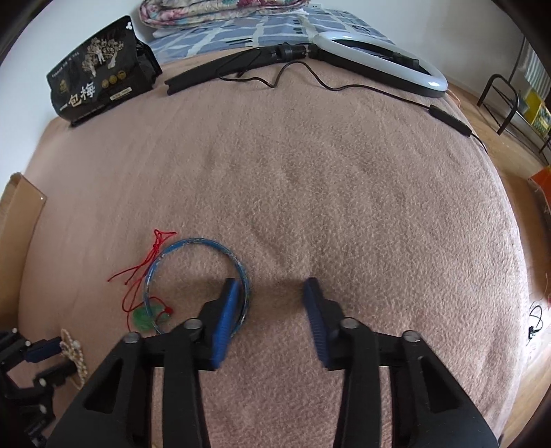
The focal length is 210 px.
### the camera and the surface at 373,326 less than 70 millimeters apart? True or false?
False.

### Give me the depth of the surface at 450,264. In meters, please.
Roughly 0.112 meters from the viewpoint.

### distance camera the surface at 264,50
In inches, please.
8.7 inches, roughly.

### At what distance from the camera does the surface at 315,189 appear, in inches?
Close to 5.7 inches.

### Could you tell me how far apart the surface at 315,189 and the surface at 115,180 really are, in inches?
~7.5 inches

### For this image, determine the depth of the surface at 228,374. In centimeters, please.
I'd estimate 9.9 centimeters.

